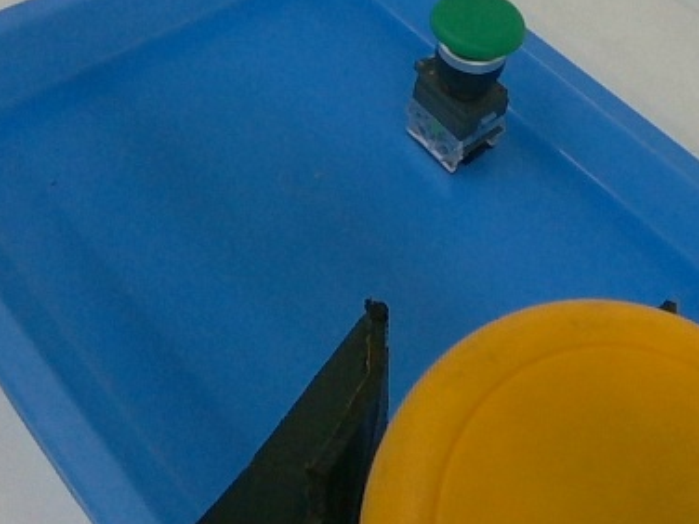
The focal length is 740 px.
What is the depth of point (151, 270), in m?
0.29
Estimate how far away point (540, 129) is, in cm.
36.1
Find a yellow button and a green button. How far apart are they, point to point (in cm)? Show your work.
Yellow button: at (592, 452), depth: about 6.2 cm
Green button: at (476, 25), depth: about 29.2 cm
Gap across the image: about 8.1 cm
Depth gap = 29.2 - 6.2 = 23.0 cm
Total distance = sqrt(gap across the image^2 + depth gap^2) = sqrt(8.1^2 + 23.0^2) = 24.4 cm
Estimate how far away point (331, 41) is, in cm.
38.1
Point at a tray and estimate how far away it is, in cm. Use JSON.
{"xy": [155, 179], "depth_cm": 31.4}
